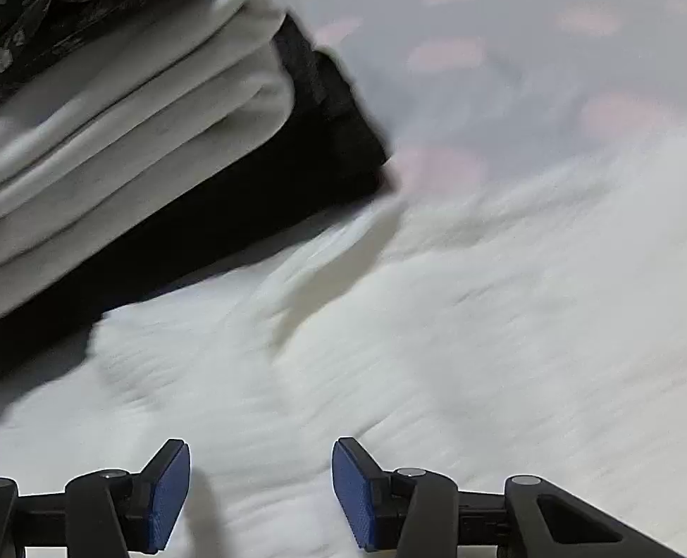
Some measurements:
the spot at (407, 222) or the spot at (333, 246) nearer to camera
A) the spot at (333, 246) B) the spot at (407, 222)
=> A)
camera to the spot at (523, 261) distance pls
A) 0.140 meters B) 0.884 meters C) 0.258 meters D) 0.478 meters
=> C)
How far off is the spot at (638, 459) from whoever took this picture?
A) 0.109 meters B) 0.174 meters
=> B)
